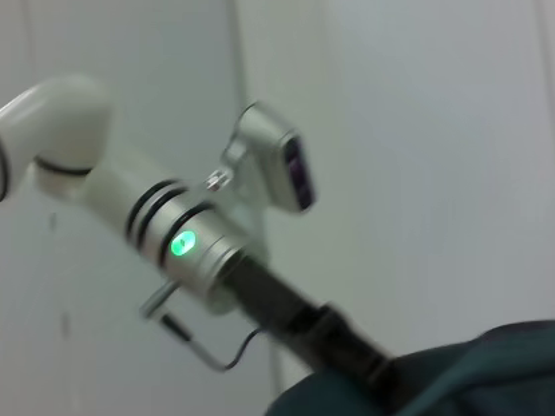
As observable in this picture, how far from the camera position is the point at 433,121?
901mm

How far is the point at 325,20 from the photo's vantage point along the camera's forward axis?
1.099 metres

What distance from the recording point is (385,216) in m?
1.030

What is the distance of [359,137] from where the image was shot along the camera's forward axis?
1062 millimetres

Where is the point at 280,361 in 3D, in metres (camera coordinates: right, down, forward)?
(0.005, 0.275, 1.439)

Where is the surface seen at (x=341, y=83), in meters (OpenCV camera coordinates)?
(0.085, -0.165, 1.087)

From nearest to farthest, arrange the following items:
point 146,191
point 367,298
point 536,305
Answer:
point 146,191 < point 536,305 < point 367,298

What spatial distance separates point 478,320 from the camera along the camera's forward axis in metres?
0.881

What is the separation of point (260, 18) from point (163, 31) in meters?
0.195

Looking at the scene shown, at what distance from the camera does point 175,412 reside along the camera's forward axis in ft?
4.624

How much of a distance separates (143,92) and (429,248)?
25.83 inches

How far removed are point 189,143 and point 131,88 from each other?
13.6cm

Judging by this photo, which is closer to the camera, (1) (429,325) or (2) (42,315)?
(1) (429,325)

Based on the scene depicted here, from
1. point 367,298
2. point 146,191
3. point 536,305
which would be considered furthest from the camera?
point 367,298

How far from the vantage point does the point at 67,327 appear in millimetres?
1376

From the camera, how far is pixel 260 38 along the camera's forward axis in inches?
52.09

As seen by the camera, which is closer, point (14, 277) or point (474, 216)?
point (474, 216)

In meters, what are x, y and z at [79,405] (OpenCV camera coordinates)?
(-0.343, 0.344, 1.382)

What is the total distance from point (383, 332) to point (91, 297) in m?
0.550

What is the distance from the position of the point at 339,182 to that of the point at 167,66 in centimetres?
44.0

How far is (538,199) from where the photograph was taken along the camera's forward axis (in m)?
0.763

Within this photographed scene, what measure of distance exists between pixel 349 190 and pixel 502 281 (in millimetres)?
320
